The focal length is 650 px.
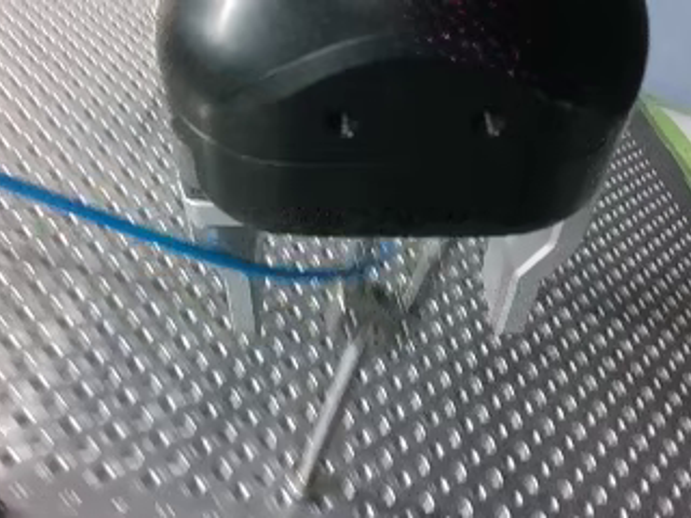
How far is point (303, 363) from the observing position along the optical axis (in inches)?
14.27

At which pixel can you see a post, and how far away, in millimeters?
(337,398), 265 millimeters

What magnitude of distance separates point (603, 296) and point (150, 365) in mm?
335

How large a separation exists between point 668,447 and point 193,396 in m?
0.28

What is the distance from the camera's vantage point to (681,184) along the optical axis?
2.266 feet

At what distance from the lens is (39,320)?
0.33 metres

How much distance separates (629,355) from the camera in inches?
17.69

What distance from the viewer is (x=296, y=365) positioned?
0.36 metres

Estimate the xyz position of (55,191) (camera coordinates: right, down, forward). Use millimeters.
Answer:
(-182, -43, 409)

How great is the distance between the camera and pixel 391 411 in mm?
358

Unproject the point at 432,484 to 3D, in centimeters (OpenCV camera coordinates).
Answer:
(4.4, 11.3, 32.8)

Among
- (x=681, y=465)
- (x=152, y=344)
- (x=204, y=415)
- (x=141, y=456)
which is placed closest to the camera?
(x=141, y=456)

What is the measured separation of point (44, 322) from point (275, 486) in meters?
0.15

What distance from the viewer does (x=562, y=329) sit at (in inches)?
17.76

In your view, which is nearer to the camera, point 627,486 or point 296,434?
point 296,434

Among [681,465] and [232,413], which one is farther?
[681,465]

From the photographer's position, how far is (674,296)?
0.52 metres

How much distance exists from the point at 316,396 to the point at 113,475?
11.0cm
